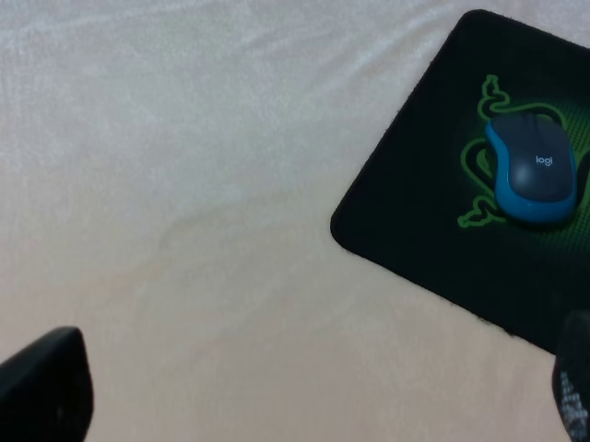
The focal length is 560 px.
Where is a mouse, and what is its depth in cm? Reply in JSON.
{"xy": [535, 171], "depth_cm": 37.1}
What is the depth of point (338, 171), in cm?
41.5
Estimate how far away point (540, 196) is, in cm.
37.0
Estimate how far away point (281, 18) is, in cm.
49.7
